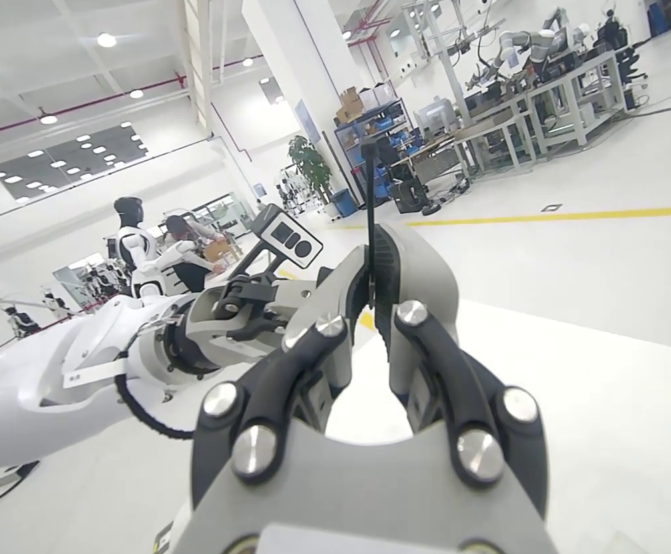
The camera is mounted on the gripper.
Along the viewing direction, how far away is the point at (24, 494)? 8.4 ft
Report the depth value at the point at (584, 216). 6.0 ft
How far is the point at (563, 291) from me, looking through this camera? 4.6 ft
